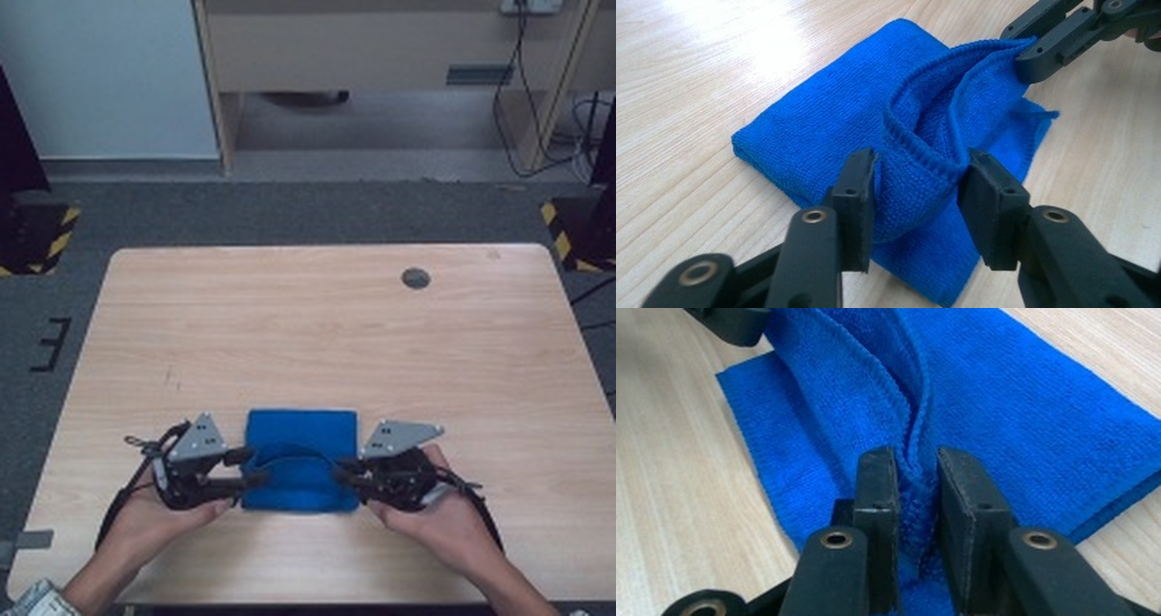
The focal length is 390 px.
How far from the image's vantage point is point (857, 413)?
4.72 inches

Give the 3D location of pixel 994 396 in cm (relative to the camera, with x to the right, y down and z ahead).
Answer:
(4.4, -2.8, 16.2)

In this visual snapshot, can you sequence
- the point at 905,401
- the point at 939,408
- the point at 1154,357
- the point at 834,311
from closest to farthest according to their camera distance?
the point at 905,401, the point at 834,311, the point at 939,408, the point at 1154,357

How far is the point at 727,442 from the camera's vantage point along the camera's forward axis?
7.18 inches

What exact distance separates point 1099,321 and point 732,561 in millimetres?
217

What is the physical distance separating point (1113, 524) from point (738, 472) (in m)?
0.154

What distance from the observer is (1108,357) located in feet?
0.634

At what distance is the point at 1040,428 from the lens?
150 millimetres

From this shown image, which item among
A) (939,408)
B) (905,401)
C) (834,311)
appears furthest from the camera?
(939,408)

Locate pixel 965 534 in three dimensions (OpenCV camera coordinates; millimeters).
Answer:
(15, 14, 74)

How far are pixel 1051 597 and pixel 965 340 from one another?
0.483ft

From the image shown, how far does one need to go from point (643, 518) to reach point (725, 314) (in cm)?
9.4

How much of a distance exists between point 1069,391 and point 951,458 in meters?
0.086

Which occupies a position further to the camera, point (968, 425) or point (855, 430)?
point (968, 425)

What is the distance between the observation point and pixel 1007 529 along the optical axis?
74 millimetres

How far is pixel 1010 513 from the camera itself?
74mm

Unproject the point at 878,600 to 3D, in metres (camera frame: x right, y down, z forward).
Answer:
(-0.002, 0.026, 0.074)

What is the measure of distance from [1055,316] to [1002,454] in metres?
0.114

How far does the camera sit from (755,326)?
0.453ft

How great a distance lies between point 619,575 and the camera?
0.487 ft

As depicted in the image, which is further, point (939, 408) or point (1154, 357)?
point (1154, 357)

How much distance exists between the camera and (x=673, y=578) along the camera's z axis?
146 millimetres

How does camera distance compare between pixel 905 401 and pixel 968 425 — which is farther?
pixel 968 425
